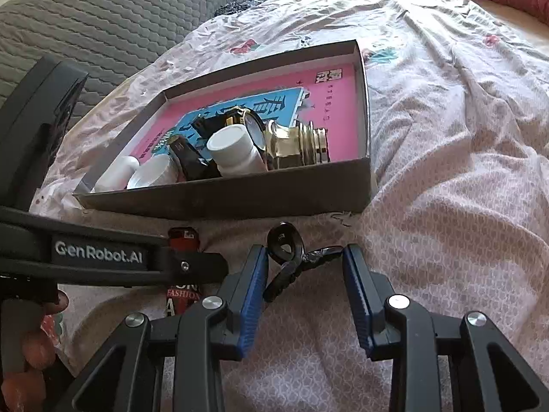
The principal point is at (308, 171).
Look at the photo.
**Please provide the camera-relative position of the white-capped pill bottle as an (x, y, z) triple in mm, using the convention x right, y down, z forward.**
-39, -19, 141

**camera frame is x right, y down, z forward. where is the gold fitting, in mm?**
-5, -21, 143

